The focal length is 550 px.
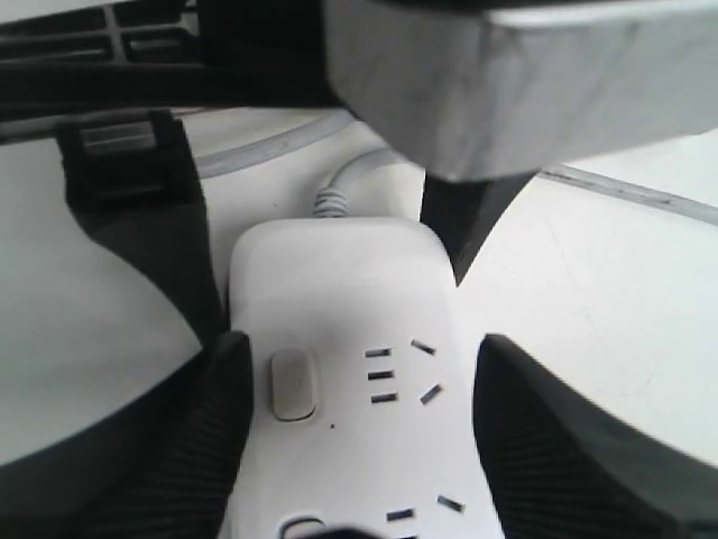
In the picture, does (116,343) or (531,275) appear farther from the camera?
(531,275)

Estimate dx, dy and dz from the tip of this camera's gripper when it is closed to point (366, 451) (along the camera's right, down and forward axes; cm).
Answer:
(0.1, 1.9, 2.6)

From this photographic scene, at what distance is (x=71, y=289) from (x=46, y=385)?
0.030 meters

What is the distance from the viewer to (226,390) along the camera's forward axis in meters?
0.097

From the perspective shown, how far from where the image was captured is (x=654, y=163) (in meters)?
0.254

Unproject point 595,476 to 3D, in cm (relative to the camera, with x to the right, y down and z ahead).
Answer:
(2.8, 2.6, 6.5)

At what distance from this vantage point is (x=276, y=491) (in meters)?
0.139

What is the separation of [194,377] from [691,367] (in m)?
0.202

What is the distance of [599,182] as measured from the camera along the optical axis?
241 mm

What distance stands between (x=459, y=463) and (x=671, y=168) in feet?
0.599

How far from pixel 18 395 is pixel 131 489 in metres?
0.127

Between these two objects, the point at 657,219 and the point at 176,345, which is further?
the point at 657,219

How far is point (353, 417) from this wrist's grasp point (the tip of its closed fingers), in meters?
0.031

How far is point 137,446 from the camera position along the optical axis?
71mm

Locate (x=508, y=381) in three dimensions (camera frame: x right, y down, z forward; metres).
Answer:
(0.026, 0.022, 0.096)

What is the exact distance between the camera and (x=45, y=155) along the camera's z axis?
0.623 feet

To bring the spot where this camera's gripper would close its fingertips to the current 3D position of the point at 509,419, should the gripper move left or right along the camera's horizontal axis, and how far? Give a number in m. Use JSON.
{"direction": "right", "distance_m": 0.025}

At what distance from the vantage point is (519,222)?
22.5 cm

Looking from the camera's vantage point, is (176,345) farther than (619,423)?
Yes

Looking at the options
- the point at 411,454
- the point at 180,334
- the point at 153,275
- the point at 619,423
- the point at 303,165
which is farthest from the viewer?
the point at 303,165

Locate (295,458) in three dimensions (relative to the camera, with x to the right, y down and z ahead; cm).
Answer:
(-1.6, 5.3, 14.2)

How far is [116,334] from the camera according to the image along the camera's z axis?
0.569 ft

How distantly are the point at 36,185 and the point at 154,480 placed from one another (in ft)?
0.504

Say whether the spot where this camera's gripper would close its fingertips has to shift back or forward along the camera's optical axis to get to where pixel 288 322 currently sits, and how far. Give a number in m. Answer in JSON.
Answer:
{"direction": "forward", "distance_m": 0.036}

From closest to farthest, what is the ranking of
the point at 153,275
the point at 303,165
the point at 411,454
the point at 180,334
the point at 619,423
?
the point at 619,423, the point at 153,275, the point at 411,454, the point at 180,334, the point at 303,165

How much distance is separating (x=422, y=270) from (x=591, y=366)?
85 millimetres

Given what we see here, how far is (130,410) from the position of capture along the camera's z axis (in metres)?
0.082
